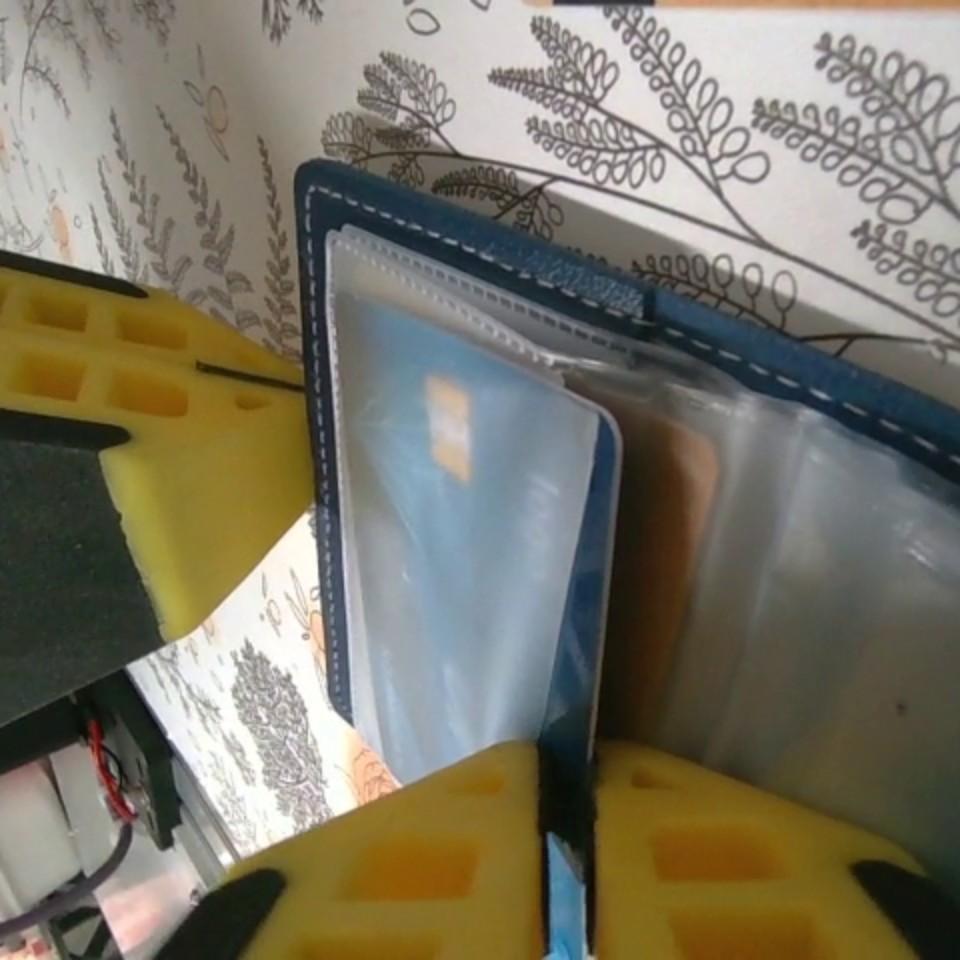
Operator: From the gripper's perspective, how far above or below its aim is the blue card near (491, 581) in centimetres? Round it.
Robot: 2 up
